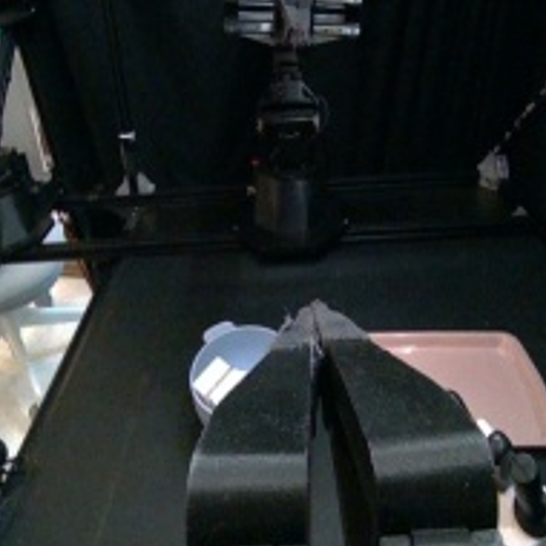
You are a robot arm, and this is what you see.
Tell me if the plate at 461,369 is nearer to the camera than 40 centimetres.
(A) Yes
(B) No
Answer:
(B) No
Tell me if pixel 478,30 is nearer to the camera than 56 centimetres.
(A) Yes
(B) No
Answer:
(B) No
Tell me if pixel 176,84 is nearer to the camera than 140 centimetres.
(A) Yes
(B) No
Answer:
(A) Yes
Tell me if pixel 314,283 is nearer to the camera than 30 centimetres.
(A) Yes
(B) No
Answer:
(B) No
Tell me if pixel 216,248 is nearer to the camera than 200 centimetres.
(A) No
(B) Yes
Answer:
(B) Yes
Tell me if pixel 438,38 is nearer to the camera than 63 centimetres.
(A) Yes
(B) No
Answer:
(B) No
